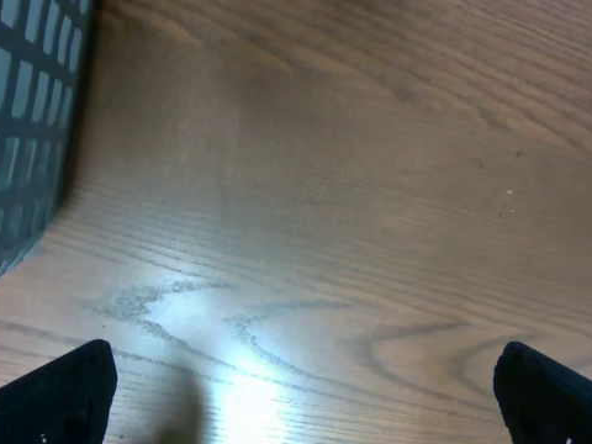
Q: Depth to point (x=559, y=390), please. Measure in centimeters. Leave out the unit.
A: 7.3
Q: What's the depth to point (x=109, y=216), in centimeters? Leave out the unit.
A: 31.4
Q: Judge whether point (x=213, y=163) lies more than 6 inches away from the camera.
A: yes
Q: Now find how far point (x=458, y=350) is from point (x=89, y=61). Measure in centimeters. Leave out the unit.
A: 39.7
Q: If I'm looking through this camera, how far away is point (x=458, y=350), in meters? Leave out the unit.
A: 0.372
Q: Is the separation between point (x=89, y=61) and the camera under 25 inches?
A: yes
